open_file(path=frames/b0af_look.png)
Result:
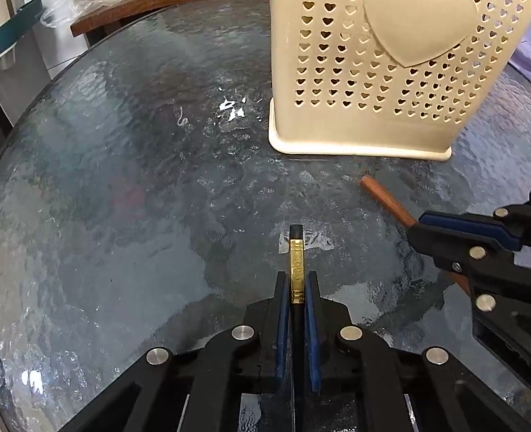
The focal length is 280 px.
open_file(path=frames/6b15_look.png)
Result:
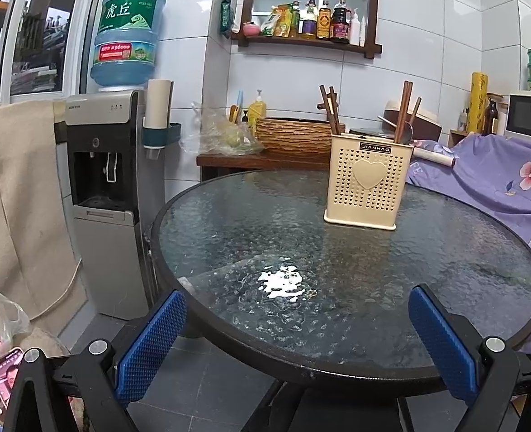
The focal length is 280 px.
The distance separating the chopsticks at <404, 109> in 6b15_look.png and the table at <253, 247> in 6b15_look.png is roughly 34.8 centimetres.
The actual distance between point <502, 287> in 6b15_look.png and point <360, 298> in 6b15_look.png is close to 23.5 centimetres.
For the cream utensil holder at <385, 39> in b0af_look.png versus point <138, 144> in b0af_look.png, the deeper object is point <138, 144> in b0af_look.png.
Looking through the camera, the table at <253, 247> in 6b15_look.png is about 39.7 centimetres away.
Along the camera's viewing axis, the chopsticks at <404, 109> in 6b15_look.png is 41.9 centimetres out.
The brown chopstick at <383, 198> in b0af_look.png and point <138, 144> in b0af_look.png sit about 17.0 centimetres from each other.
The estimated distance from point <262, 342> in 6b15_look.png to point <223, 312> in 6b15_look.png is 5.9 centimetres.
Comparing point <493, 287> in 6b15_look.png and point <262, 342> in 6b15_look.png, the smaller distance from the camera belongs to point <262, 342> in 6b15_look.png.
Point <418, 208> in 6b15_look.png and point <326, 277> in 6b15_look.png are 39.0 centimetres apart.
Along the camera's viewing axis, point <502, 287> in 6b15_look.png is 28.5 centimetres out.
